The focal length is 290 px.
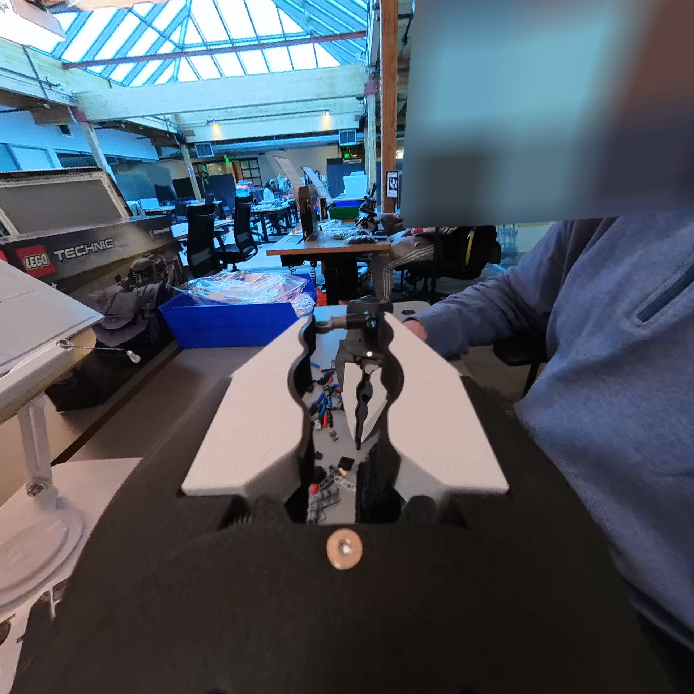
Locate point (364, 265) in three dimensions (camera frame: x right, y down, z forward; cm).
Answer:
(19.8, -93.6, 336.0)

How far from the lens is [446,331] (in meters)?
0.47

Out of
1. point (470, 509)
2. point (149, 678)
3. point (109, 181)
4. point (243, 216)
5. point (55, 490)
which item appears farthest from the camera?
point (243, 216)

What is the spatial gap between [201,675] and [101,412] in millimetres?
577

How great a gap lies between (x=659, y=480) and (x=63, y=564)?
0.53 m

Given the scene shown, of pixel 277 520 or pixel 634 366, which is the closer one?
pixel 277 520

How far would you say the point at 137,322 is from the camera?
0.57m

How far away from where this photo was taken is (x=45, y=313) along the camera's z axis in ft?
1.02

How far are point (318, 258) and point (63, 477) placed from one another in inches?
63.62

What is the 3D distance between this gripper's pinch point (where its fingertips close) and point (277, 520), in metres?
0.11

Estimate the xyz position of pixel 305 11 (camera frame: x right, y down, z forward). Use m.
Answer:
(-0.672, -5.494, 4.771)

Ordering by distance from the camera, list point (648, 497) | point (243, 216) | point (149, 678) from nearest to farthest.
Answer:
1. point (149, 678)
2. point (648, 497)
3. point (243, 216)

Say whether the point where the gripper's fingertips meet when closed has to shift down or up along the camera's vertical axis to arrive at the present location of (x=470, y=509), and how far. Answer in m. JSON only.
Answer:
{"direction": "down", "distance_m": 0.048}

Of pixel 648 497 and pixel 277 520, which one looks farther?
pixel 648 497

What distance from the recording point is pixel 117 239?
535 mm

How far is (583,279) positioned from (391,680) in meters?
0.43

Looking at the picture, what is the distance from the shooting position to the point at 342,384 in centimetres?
38.6

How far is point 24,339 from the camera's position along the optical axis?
0.27 metres

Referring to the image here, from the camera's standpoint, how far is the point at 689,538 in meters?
0.22

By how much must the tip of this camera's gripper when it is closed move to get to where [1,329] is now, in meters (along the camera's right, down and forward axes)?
(-0.314, 0.000, 0.113)

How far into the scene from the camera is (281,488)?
0.07 m

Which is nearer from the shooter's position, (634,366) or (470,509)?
(470,509)

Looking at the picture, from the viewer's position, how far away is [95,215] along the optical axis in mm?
743

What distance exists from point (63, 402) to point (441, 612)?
25.29 inches

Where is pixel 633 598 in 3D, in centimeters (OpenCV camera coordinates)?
(24.8, 21.8, 25.2)

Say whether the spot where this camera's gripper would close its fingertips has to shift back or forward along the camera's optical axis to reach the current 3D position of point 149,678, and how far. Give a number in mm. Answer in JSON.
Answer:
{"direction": "back", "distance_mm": 115}

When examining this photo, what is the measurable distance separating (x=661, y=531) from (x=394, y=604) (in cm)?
33.1
